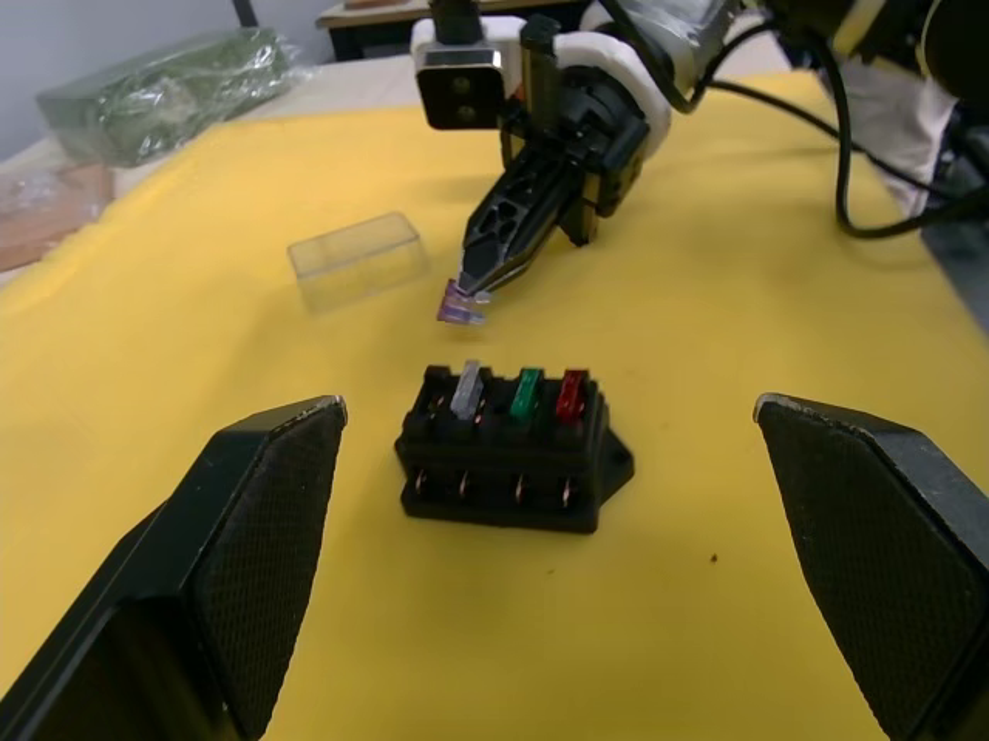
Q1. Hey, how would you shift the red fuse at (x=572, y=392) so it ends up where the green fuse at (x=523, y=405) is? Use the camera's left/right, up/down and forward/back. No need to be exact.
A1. 15 mm left, 4 mm down, 2 mm forward

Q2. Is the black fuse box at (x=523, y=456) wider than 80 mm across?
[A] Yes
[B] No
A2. B

